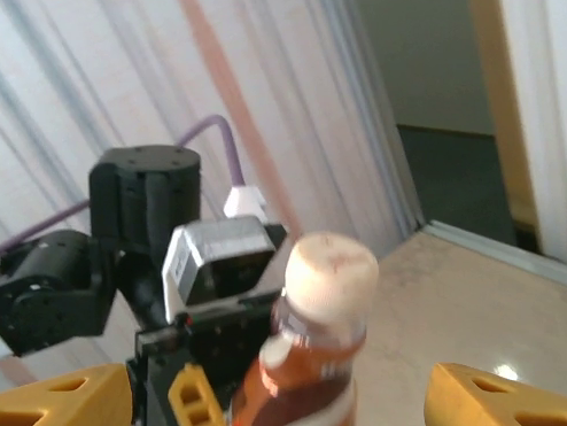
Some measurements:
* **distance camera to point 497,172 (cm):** 250.8
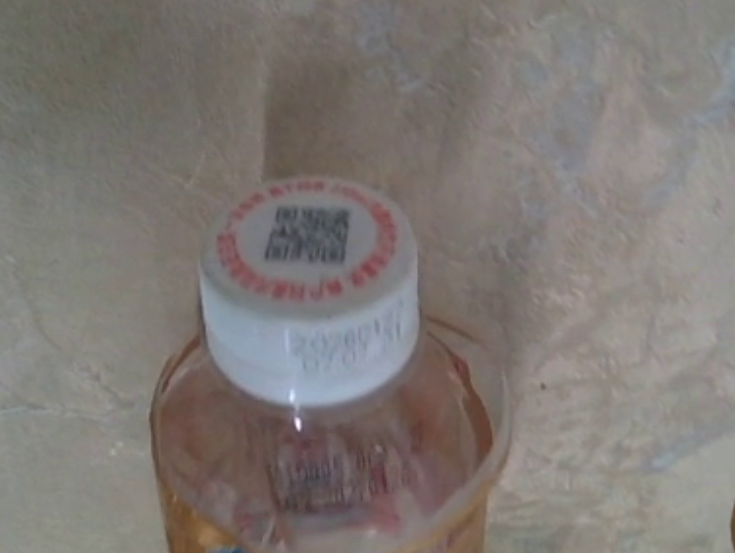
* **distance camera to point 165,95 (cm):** 11.4
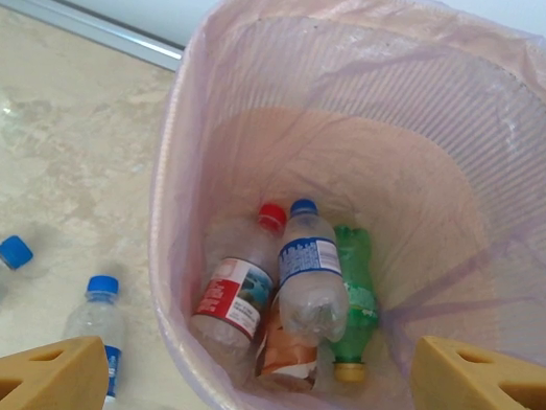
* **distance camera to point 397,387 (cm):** 34.2
